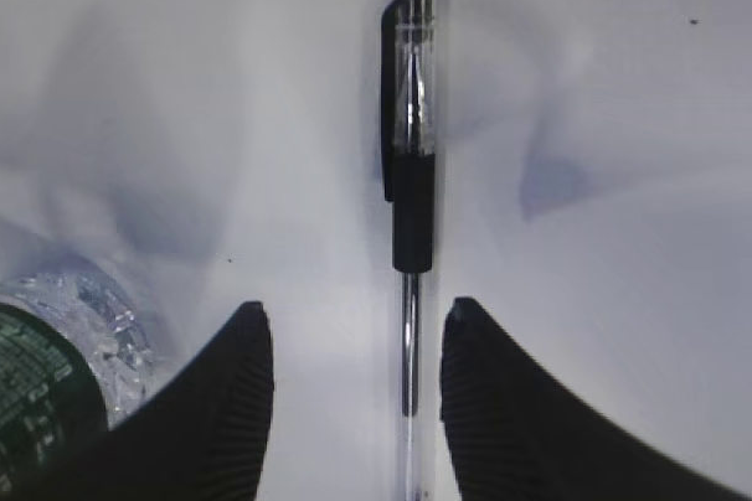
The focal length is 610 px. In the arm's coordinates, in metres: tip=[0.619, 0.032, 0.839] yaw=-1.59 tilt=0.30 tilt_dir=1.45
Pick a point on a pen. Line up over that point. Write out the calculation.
Pen: pixel (408, 20)
Where the gripper would land: (389, 241)
Offset right in the picture: about 0.002 m
Offset up in the picture: about 0.053 m
Picture right, in the arm's axes = (cos(yaw), sin(yaw)) = (cos(-1.59), sin(-1.59)) = (-0.019, -1.000)
Picture up, in the arm's axes = (-sin(yaw), cos(yaw)) = (1.000, -0.019)
Move = offset right * picture right + offset up * picture up = 0.002 * (-0.019, -1.000) + 0.053 * (1.000, -0.019) = (0.053, -0.003) m
Goal = tip + move = (0.619, 0.032) + (0.053, -0.003) = (0.672, 0.029) m
Length of the move = sqrt(0.053^2 + (-0.003)^2) = 0.053 m
Already lined up (within 0.02 m)? 0.053 >= 0.02, so no
